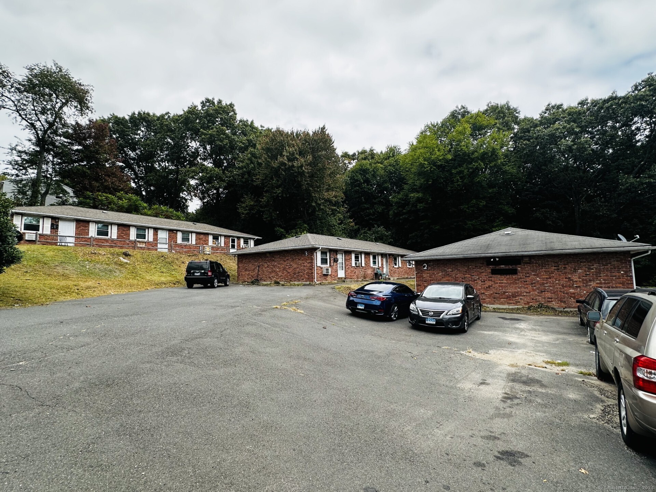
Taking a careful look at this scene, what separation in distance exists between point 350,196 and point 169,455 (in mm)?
44935

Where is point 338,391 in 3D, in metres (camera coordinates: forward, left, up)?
(4.53, -0.15, -2.13)

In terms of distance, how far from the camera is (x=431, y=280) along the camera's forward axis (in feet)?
60.3

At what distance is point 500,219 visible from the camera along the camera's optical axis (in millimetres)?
32312

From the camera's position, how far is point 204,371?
4961mm

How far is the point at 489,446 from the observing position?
3.28m

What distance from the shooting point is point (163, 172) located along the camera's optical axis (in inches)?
1794

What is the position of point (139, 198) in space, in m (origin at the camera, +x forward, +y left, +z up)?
(42.50, 25.90, 6.56)

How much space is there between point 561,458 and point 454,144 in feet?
114

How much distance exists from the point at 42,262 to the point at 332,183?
27860 millimetres

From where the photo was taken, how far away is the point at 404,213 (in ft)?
126

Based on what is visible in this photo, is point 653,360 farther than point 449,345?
No

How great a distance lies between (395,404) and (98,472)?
3.29 m

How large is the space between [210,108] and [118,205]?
19867 mm

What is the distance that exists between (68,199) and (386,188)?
41158 mm

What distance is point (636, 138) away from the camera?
28.5m

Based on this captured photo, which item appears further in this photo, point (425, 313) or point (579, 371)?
point (425, 313)

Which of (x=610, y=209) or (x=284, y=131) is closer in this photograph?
(x=610, y=209)

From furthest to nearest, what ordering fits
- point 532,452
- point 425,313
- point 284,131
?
point 284,131 → point 425,313 → point 532,452

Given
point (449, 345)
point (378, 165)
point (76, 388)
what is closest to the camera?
point (76, 388)

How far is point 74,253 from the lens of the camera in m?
22.3

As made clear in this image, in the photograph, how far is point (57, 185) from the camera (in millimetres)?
37469

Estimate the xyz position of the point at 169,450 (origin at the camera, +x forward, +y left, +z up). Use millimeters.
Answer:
(2918, 1497, -1936)
